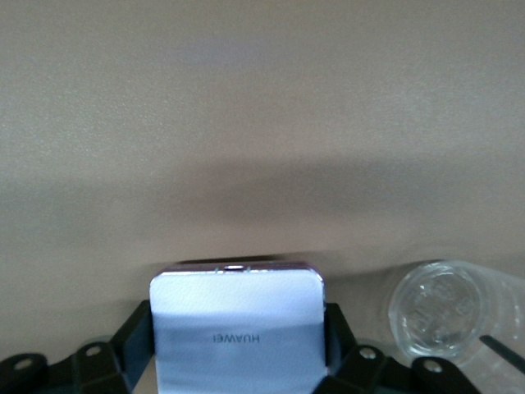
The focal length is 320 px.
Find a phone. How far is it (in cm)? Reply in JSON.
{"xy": [239, 326], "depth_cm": 13.6}
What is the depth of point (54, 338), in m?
0.154
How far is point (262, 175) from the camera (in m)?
0.154
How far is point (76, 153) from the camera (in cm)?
14.4
